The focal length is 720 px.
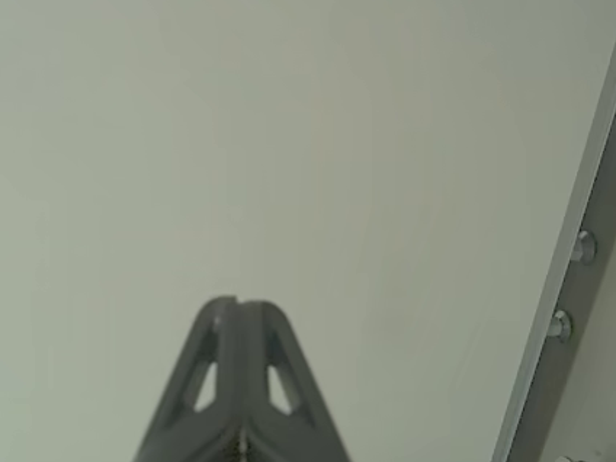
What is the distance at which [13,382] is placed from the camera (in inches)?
28.44

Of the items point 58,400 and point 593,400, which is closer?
point 58,400

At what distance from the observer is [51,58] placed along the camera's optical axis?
588 mm

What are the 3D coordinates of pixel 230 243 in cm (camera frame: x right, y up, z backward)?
(-7.7, -1.3, -70.2)

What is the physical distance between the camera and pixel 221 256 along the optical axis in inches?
27.82

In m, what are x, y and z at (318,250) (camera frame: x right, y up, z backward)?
(0.010, -0.020, -0.725)

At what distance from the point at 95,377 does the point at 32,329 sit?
0.089 meters

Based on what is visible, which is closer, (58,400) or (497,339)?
(58,400)

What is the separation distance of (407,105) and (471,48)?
7.2 centimetres

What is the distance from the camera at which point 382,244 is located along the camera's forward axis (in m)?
0.737

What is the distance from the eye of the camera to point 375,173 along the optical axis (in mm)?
698

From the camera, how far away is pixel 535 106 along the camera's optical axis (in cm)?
69.7

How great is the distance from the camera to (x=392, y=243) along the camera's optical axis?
738mm

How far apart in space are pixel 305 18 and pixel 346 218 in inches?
7.83

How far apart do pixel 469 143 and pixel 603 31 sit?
0.484 feet

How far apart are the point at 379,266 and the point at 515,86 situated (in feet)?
0.701

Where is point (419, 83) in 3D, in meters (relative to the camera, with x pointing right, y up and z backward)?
(0.098, 0.132, -0.664)

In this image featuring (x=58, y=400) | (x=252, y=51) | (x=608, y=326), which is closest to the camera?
(x=252, y=51)

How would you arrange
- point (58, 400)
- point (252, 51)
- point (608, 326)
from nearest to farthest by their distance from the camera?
point (252, 51), point (58, 400), point (608, 326)

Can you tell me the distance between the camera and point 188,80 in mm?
621

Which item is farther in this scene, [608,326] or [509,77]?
[608,326]

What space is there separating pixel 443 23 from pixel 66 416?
0.555 metres

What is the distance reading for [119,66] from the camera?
605 mm
